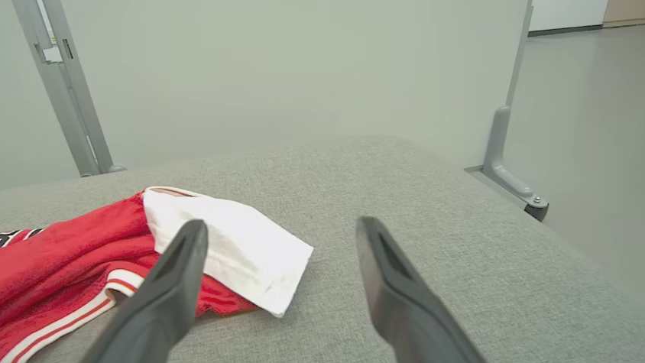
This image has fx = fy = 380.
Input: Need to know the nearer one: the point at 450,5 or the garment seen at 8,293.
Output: garment seen at 8,293
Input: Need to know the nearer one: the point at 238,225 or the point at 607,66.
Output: point at 238,225
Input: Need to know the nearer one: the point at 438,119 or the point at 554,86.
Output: point at 438,119
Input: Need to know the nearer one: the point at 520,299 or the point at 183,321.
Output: point at 183,321
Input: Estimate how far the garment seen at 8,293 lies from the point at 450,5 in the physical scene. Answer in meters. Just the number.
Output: 0.927
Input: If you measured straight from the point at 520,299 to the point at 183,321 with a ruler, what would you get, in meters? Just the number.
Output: 0.261
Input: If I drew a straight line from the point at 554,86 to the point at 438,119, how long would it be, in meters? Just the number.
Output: 1.502
